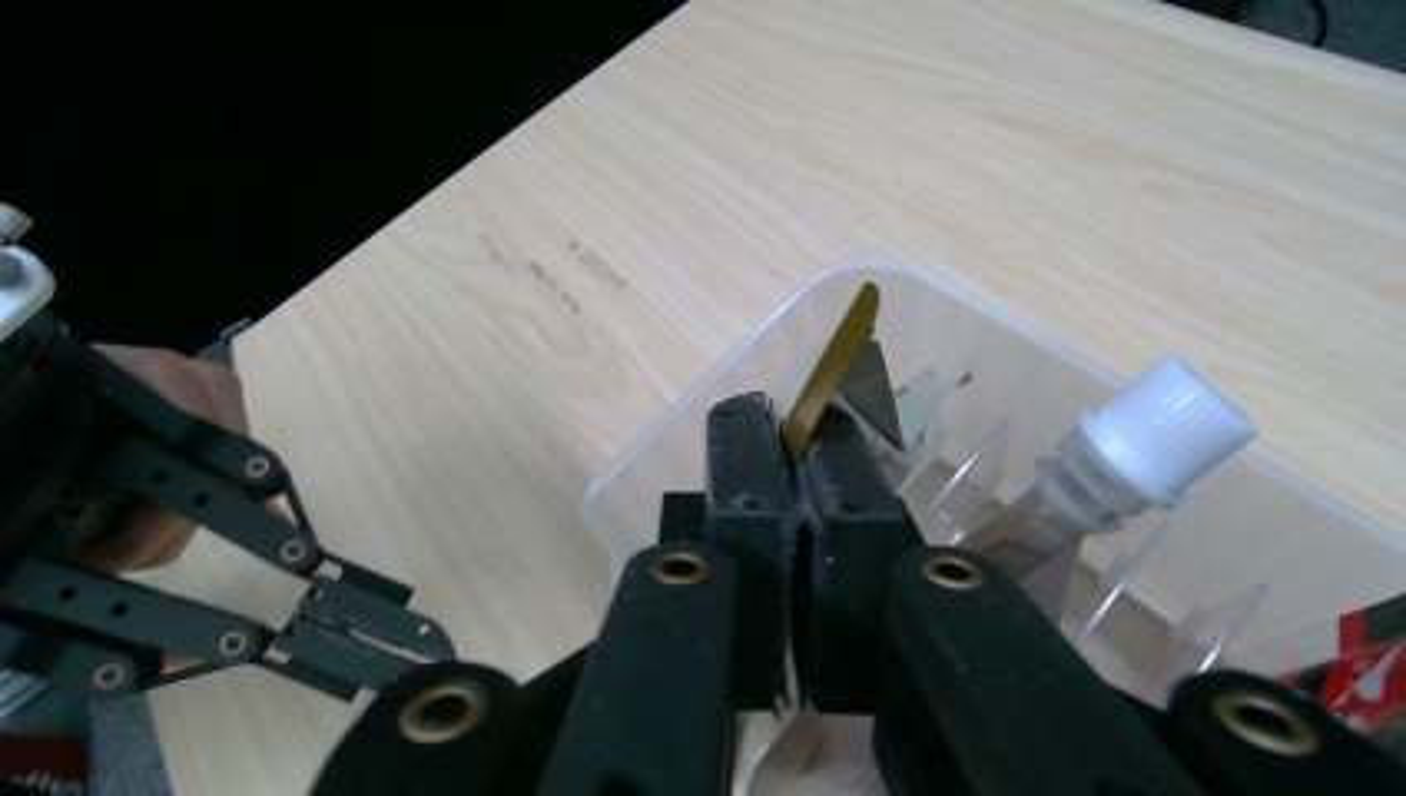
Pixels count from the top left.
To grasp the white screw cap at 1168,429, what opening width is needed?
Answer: Around 1.8 cm.
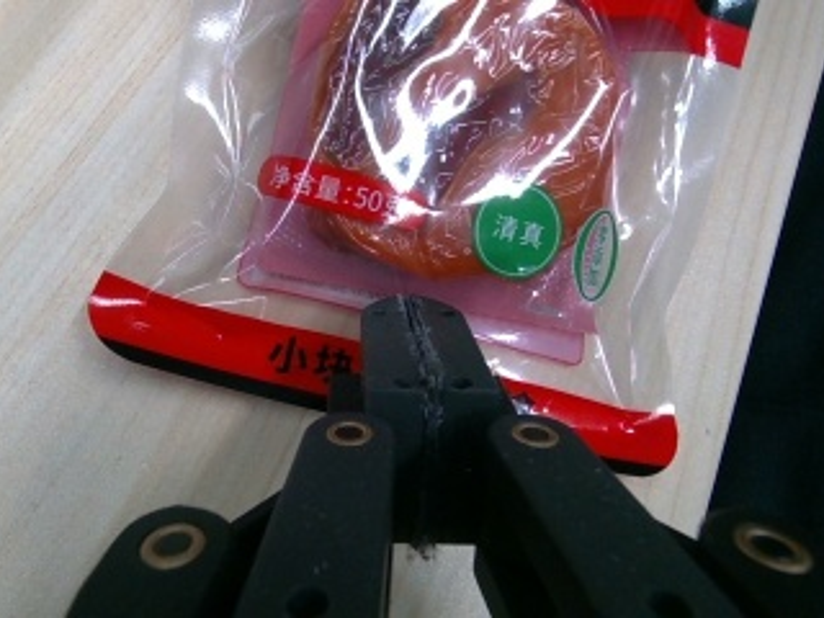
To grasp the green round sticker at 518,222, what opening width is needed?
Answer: Around 1.6 cm.
